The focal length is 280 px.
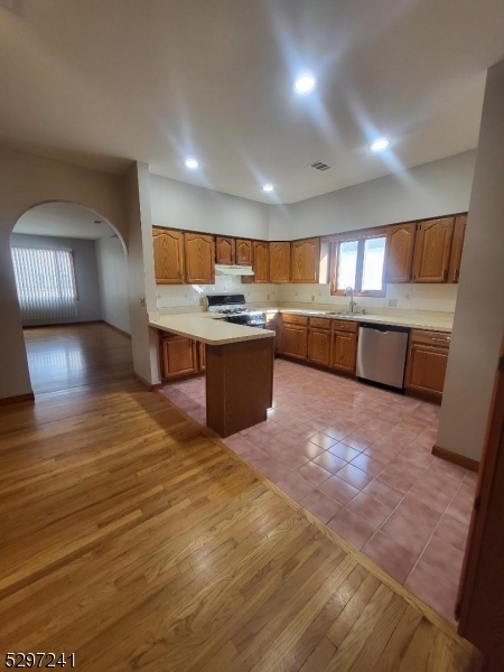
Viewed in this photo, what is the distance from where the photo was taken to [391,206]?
3.81m

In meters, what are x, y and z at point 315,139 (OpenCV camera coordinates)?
(0.63, -1.96, 2.75)

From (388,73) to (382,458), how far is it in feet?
9.23

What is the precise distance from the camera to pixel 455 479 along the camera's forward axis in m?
2.02

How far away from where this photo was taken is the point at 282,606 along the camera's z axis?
1.24 m

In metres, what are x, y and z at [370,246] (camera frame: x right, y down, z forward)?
(1.84, -1.38, 4.29)

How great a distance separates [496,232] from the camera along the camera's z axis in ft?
6.14

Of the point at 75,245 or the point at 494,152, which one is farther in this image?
the point at 75,245

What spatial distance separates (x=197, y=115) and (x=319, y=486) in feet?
10.2

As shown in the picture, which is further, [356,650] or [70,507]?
[70,507]

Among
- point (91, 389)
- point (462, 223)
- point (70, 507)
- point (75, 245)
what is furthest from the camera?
point (75, 245)

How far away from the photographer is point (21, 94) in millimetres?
2084

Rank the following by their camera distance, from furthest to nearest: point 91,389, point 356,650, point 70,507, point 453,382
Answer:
point 91,389 → point 453,382 → point 70,507 → point 356,650

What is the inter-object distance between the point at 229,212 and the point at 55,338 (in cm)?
549

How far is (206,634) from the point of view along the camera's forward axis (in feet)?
3.74

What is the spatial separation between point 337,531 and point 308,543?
20 cm

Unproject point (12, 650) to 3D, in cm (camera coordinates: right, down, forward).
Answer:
(-94, 124, 109)

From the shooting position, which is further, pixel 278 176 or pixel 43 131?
pixel 278 176

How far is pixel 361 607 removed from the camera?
1.23 metres

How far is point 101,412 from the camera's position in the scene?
3.07m

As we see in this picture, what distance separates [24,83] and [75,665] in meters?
3.33

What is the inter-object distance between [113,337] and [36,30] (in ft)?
20.3

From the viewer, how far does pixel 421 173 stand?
3459 mm
